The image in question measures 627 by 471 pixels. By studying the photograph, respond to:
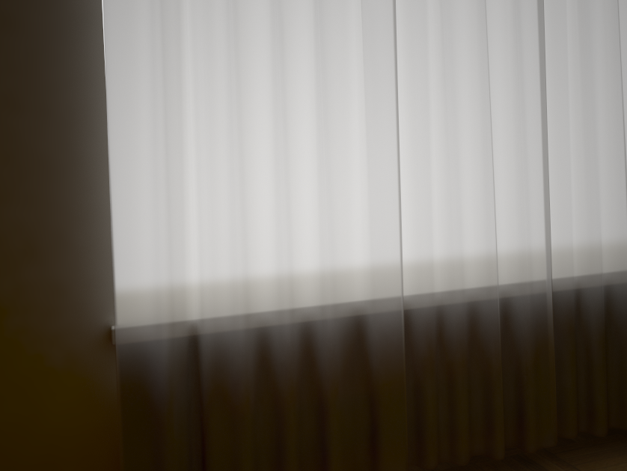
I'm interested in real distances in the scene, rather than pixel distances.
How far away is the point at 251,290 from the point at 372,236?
33 cm

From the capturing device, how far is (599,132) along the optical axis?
1.89m

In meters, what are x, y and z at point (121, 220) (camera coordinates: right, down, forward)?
(-0.43, -0.03, 1.47)

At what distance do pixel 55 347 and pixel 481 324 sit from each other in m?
1.07

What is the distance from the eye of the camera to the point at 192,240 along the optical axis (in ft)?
5.14

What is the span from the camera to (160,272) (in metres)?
1.48

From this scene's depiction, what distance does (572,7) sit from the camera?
1.84 metres

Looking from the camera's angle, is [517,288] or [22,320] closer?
[22,320]

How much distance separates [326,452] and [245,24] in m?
1.05

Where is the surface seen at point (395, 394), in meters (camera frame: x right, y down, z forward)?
(0.20, 0.39, 1.70)

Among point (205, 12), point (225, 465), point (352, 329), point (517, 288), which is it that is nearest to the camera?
point (205, 12)

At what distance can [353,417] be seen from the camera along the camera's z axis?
1.72m

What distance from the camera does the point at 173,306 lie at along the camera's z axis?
1508 mm

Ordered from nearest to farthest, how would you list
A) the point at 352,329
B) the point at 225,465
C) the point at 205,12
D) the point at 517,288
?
the point at 205,12, the point at 225,465, the point at 352,329, the point at 517,288

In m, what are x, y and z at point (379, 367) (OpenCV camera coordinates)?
(0.16, 0.32, 1.69)

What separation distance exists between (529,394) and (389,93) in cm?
89

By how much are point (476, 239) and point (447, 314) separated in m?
0.21

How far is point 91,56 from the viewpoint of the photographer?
4.90 feet

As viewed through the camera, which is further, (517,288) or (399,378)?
(517,288)

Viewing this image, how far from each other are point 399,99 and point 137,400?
970 millimetres

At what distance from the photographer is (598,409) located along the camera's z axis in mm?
1935

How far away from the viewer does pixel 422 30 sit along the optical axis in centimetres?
166

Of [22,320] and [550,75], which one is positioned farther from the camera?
[550,75]
